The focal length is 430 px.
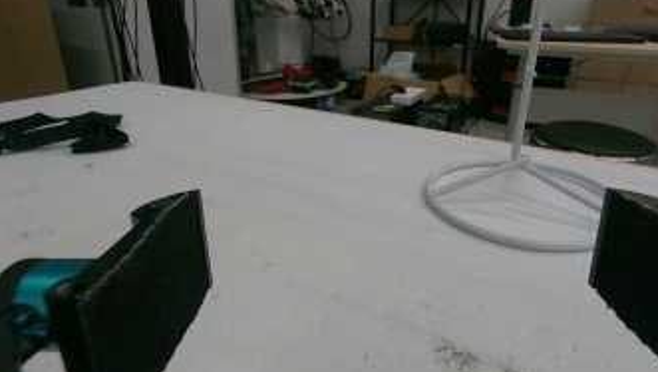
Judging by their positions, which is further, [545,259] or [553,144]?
[553,144]

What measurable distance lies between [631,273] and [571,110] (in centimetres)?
187.9

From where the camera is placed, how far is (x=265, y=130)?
1.533ft

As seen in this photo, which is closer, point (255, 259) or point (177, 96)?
point (255, 259)

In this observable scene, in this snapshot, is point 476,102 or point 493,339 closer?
point 493,339

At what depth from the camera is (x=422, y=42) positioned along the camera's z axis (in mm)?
2906

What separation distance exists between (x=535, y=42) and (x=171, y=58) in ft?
3.622

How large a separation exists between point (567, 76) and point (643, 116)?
722mm

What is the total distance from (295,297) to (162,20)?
115.9 cm

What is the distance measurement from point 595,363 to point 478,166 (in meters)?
0.217

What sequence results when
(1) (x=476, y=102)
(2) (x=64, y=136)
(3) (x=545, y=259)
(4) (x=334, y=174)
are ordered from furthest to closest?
(1) (x=476, y=102) → (2) (x=64, y=136) → (4) (x=334, y=174) → (3) (x=545, y=259)

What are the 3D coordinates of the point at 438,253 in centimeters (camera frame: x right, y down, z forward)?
(6.2, 3.9, 24.3)

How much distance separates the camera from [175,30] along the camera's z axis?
3.890ft

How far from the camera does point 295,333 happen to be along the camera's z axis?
18.7 cm

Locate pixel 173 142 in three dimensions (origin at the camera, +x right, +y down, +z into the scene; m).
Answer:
(-0.150, -0.043, 0.431)

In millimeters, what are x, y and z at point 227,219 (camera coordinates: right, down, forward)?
(-65, 22, 282)

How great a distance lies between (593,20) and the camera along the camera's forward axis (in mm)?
2073

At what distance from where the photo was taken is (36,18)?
5.130 feet

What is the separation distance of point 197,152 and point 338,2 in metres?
2.986

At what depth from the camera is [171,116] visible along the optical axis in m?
0.519

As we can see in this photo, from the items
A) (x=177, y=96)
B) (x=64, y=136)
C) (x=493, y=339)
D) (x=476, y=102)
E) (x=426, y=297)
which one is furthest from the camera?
(x=476, y=102)

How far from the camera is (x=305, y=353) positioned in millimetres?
177

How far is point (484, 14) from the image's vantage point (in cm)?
297.0
